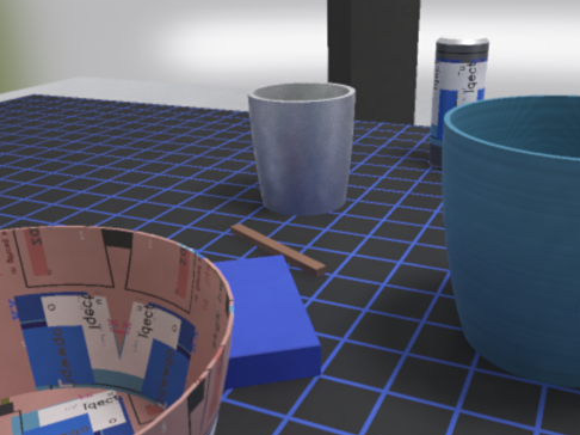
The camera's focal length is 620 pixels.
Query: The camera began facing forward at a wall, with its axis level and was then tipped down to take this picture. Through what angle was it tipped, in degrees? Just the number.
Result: 22
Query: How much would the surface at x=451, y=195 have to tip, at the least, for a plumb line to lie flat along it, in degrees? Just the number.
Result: 4
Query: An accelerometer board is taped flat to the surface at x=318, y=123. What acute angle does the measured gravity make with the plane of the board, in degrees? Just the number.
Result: 2
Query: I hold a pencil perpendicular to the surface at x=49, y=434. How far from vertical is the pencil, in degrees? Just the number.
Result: 0
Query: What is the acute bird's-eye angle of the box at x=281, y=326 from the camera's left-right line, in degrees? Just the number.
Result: 80
